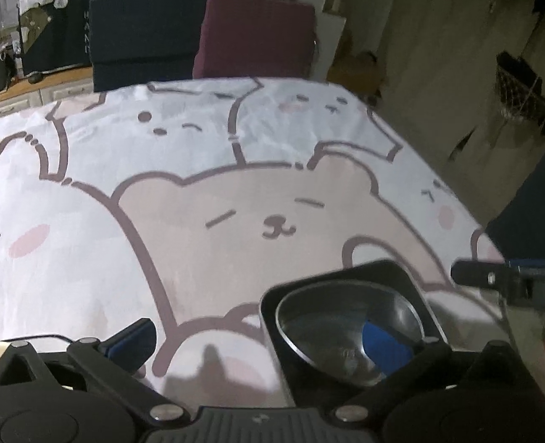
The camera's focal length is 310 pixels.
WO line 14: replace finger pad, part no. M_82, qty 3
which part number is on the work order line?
M_82
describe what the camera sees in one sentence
A black gripper with blue finger pads is over a table covered in a cartoon bear cloth, with a clear bowl sitting in a black tray between its jaws and chairs behind the table.
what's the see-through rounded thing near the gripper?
a clear bowl
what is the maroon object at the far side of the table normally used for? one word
sitting
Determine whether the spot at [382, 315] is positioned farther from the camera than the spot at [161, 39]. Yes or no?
no
